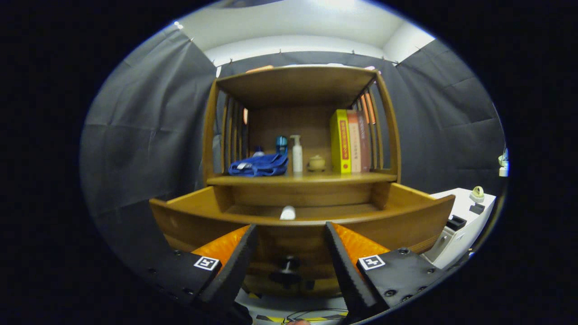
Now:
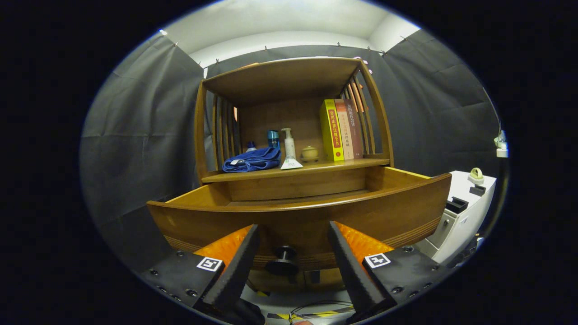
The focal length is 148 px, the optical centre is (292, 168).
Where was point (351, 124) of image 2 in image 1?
[361, 137]
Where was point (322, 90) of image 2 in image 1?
[334, 99]
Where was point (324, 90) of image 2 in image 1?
[337, 99]
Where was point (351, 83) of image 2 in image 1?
[365, 94]
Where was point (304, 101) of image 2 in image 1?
[320, 110]
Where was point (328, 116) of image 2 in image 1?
[339, 127]
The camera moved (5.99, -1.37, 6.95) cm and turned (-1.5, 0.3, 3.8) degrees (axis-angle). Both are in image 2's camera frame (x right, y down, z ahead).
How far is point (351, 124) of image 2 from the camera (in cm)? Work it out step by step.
In image 1: (361, 137)
Lens distortion: too large to triangulate
Estimated depth ≈ 45.5 cm
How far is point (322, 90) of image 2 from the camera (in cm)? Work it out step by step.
In image 1: (334, 99)
Lens distortion: too large to triangulate
Estimated depth ≈ 57.5 cm
